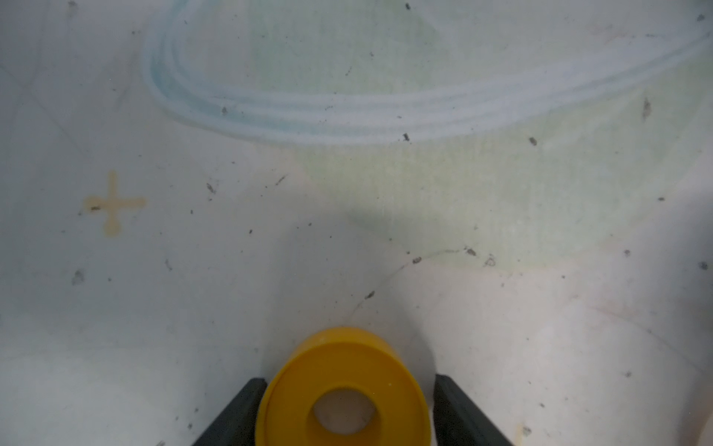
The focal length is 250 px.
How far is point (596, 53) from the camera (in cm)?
9.9
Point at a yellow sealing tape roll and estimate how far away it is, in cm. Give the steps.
Location: (345, 358)
Edges: (268, 386), (419, 386)
Size in the image = 419 - 268 = 151 px
Physical size ≈ 4.8 cm
Distance from the camera = focal length · physical size / size in the image = 250 · 4.8 / 151 = 7.9 cm
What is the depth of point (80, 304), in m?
0.098
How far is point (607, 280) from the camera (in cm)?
9.9
